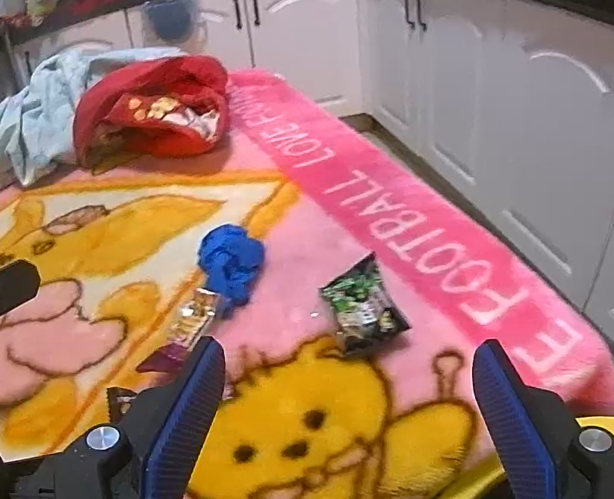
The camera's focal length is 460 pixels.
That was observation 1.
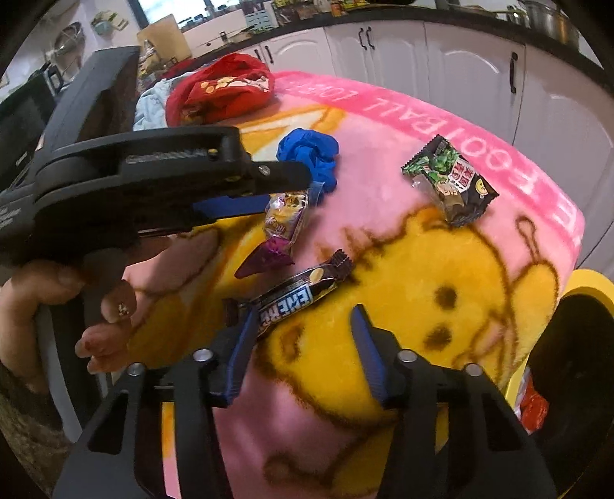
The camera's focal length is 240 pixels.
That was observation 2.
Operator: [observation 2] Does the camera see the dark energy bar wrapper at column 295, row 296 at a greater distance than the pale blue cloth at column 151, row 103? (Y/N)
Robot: N
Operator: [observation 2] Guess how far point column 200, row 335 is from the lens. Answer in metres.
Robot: Around 0.135 meters
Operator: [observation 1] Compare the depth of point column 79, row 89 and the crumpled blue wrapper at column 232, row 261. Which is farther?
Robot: Point column 79, row 89
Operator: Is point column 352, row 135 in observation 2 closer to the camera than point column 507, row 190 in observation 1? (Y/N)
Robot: Y
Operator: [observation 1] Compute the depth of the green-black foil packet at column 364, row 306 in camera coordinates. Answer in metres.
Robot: Around 0.313 meters
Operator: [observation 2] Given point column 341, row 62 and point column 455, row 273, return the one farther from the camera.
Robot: Point column 341, row 62
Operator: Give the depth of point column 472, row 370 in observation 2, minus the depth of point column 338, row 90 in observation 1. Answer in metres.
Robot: -1.635 meters
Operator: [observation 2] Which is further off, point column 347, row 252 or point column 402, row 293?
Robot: Point column 347, row 252
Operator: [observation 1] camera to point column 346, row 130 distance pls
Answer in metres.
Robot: Around 0.577 meters
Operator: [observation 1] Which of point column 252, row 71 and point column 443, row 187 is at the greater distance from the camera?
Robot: Point column 443, row 187
